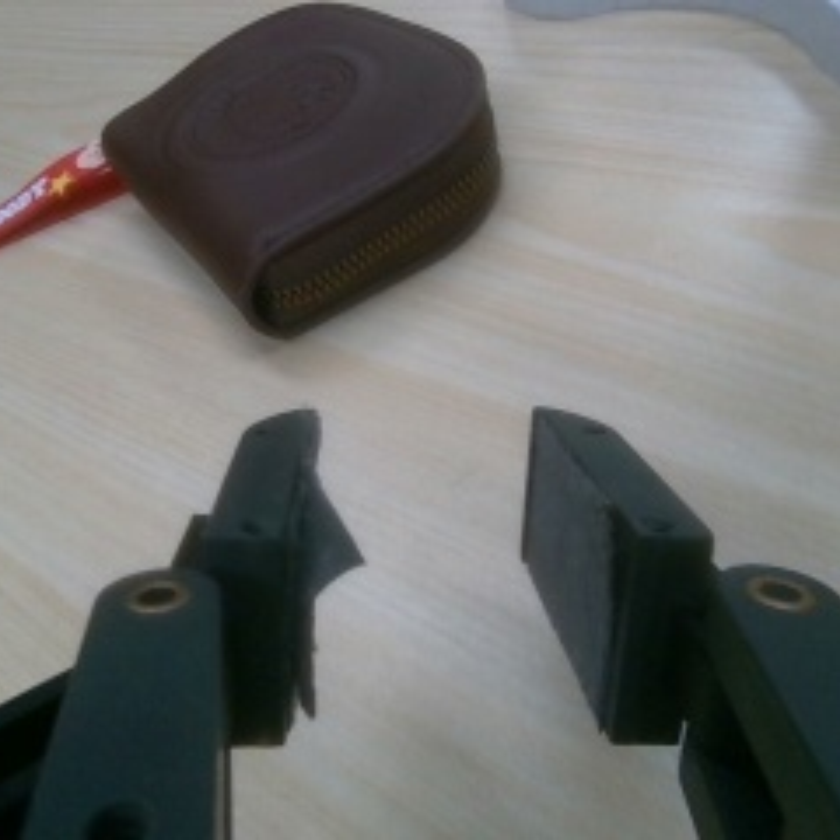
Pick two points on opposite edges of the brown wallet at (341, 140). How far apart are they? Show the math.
True size ≈ 8.6 cm
Endpoints: (184, 245), (470, 55)
Size in the image = √((470 - 184)² + (245 - 55)²) = 343 px
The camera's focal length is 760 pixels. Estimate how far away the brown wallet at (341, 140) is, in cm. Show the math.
Distance from the camera = focal length × true size / size in the image = 760 × 8.6 / 343 = 19.1 cm
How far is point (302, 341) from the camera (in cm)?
18.8
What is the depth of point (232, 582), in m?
0.07
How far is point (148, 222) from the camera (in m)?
0.24
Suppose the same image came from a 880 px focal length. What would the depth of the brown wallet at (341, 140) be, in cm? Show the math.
Distance from the camera = focal length × true size / size in the image = 880 × 8.6 / 343 = 22.1 cm
